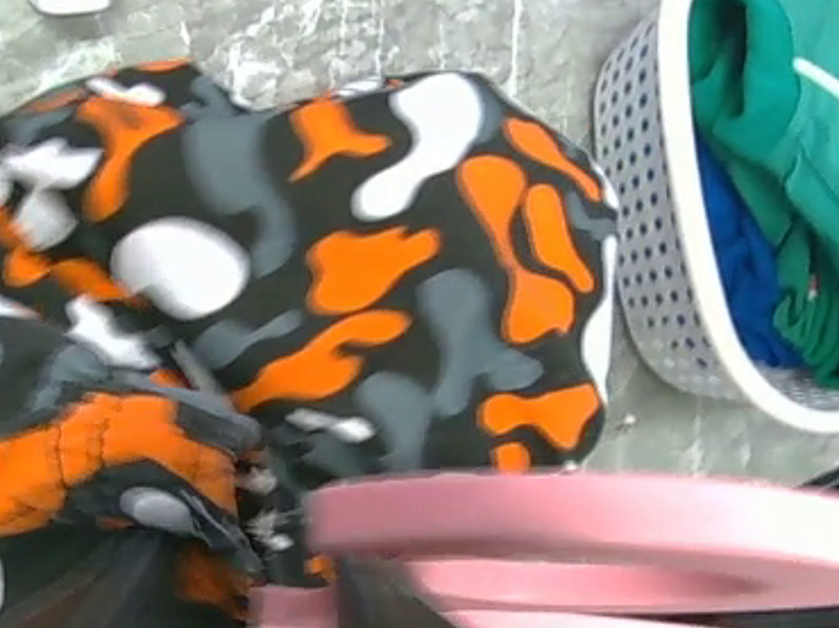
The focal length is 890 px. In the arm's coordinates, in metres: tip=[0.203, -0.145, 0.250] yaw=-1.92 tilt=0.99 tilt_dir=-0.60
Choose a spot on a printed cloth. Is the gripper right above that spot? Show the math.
Printed cloth: pixel (166, 304)
Spot straight below the gripper: (79, 506)
Gap right in the picture ≈ 0.011 m
Gap up in the picture ≈ 0.066 m
Picture right, in the arm's axes = (cos(yaw), sin(yaw)) = (cos(-1.92), sin(-1.92)) = (-0.342, -0.940)
Picture up, in the arm's axes = (-sin(yaw), cos(yaw)) = (0.940, -0.342)
Move = gap right · picture right + gap up · picture up = 0.011 · (-0.342, -0.940) + 0.066 · (0.940, -0.342) = (0.058, -0.033) m
Goal = tip + move = (0.203, -0.145) + (0.058, -0.033) = (0.261, -0.178) m
Length of the move = √(0.058² + (-0.033)²) = 0.067 m
Lined up (within 0.02 m)? 0.067 ≥ 0.02, so no
